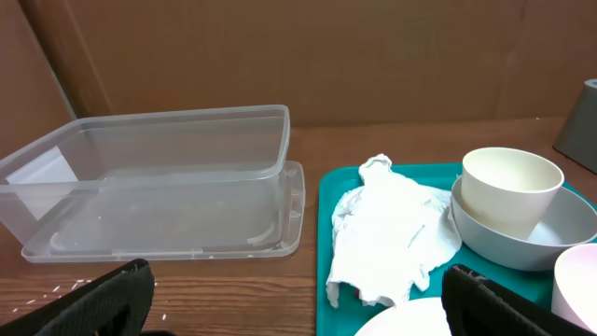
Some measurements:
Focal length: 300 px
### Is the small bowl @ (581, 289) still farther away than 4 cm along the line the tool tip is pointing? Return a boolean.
true

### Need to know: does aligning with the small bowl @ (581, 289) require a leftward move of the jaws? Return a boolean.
false

